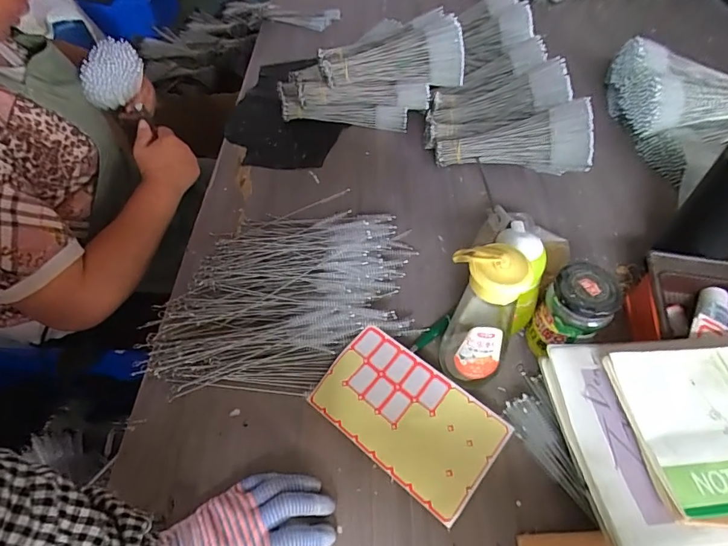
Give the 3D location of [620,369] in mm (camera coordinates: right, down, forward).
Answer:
(237, 89, 404)

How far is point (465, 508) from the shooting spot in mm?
432

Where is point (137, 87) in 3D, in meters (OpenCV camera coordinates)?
(-0.356, -0.291, 0.686)

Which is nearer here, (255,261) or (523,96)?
(255,261)

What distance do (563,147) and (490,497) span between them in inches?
18.86

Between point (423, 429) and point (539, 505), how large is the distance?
13.0 centimetres

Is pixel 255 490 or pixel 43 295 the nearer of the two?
pixel 255 490

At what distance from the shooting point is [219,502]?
422mm

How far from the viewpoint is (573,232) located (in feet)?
2.136

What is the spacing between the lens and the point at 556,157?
648 millimetres

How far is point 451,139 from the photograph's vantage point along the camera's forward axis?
713 millimetres

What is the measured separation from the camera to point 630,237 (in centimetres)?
64.1

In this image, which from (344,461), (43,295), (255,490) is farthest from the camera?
(43,295)

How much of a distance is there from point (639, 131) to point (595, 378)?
1.582 feet

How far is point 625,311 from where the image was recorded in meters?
0.534

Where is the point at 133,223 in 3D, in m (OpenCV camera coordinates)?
(-0.326, -0.070, 0.619)

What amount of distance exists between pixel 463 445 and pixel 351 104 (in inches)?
22.75

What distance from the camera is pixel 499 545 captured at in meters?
0.415

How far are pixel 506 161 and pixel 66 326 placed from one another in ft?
2.216

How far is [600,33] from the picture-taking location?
1.100m

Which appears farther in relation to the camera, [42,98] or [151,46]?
[151,46]

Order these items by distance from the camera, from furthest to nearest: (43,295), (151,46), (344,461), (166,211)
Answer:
(151,46), (166,211), (43,295), (344,461)

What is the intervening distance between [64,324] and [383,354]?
41.7 centimetres
